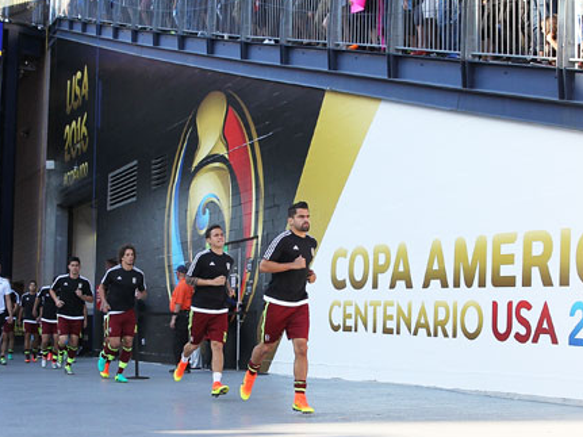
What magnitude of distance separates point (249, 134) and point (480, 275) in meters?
6.50

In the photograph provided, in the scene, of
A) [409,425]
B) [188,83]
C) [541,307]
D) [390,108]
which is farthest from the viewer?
[188,83]

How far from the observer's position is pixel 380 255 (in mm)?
12932

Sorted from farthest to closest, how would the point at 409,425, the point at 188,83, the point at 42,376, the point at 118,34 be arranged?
the point at 118,34
the point at 188,83
the point at 42,376
the point at 409,425

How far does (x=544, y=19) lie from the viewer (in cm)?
1066

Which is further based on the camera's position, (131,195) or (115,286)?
(131,195)

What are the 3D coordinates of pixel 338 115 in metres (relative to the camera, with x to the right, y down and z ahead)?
(0.67, -1.46, 14.05)

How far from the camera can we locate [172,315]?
18.9 m

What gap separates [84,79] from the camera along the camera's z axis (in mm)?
25504

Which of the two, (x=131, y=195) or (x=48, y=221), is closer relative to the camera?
(x=131, y=195)

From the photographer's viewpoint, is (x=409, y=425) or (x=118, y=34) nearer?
(x=409, y=425)

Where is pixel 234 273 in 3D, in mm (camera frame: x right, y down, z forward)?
(-979, 955, 17036)

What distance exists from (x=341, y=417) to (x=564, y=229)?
3.26 meters

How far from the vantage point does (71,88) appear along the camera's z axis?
2666 cm

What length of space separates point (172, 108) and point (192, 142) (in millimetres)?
1370

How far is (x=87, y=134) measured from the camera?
25305mm

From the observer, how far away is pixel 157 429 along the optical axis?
24.8 ft

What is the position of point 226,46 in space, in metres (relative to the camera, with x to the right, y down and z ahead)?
(-1.13, -3.00, 17.24)

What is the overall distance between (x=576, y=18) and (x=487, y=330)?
137 inches

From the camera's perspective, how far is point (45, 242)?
2812cm

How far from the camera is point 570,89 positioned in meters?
10.2

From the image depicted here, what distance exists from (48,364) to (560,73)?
1296 cm

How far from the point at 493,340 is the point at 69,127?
18.4 meters
